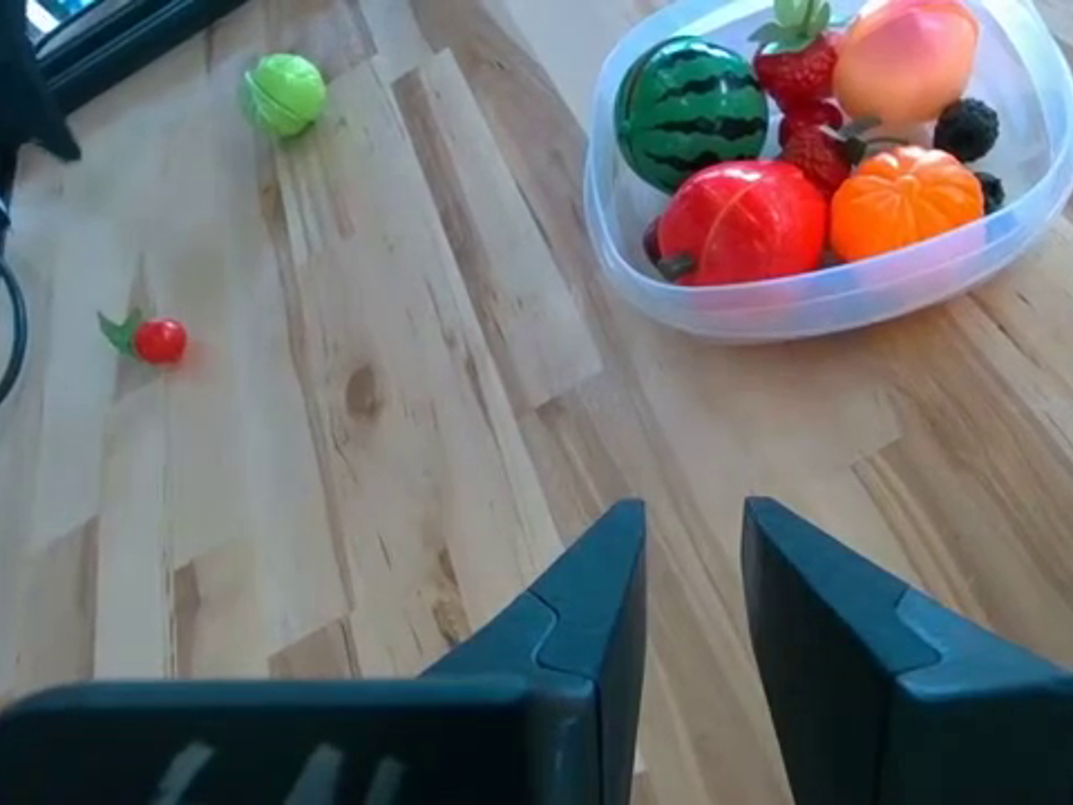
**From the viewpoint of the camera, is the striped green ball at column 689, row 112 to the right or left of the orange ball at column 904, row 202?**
Left

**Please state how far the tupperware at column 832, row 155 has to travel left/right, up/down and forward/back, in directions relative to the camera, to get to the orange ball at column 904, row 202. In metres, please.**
Right by 0.019 m, then down by 0.025 m, then back by 0.022 m

